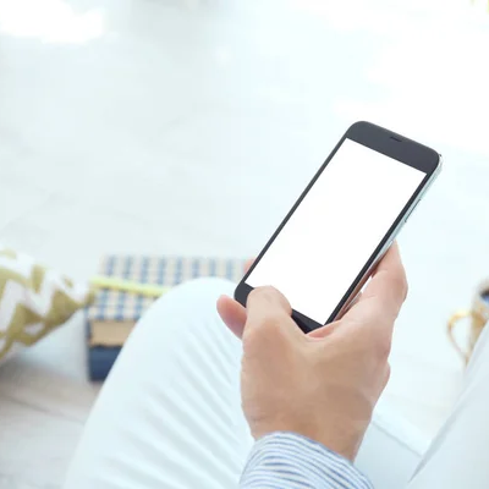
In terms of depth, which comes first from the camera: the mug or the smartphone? The smartphone.
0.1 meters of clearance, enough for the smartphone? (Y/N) Y.
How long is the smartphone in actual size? ~0.16 meters.
